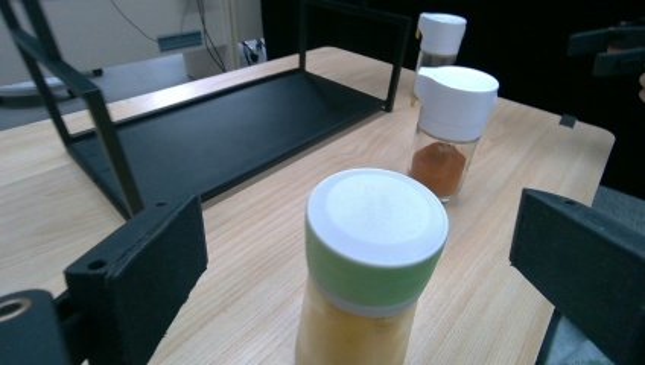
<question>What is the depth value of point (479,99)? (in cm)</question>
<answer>I'd estimate 32 centimeters.</answer>
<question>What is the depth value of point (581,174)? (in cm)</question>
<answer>I'd estimate 45 centimeters.</answer>
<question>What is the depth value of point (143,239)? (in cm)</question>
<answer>I'd estimate 7 centimeters.</answer>
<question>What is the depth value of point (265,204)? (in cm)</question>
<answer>I'd estimate 37 centimeters.</answer>
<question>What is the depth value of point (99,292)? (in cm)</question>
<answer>I'd estimate 6 centimeters.</answer>
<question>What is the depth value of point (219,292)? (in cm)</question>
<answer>I'd estimate 28 centimeters.</answer>
